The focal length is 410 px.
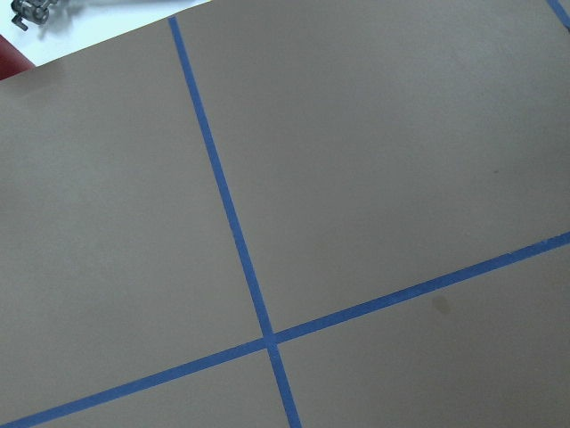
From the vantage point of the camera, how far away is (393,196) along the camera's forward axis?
408 millimetres

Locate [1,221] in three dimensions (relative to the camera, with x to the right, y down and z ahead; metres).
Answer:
(-0.314, 0.006, 0.455)

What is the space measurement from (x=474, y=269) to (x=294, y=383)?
194 millimetres

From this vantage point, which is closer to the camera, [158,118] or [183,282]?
[183,282]

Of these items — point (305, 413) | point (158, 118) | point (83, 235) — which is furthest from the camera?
point (158, 118)

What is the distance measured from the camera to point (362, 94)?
44.3 centimetres

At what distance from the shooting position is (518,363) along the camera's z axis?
13.90 inches

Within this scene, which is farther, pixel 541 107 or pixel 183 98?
pixel 183 98

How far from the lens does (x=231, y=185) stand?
433 millimetres

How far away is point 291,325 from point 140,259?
16.9 cm

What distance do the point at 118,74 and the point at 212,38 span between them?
119 mm

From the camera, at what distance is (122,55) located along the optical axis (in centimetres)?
49.7

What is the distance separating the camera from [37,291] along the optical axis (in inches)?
16.83

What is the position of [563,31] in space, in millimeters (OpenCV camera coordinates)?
(293, -195, 433)

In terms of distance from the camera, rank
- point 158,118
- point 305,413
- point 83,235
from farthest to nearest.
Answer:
point 158,118 > point 83,235 > point 305,413

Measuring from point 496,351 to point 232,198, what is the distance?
28.3 centimetres

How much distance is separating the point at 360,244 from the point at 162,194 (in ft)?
0.698

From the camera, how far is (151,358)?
0.394 m

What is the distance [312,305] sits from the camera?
38.9 centimetres

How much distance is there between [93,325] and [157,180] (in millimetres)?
160

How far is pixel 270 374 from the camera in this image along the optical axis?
0.376 metres

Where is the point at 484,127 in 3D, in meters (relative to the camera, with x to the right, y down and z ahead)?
(0.200, -0.090, 0.416)

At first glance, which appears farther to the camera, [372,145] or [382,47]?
[382,47]
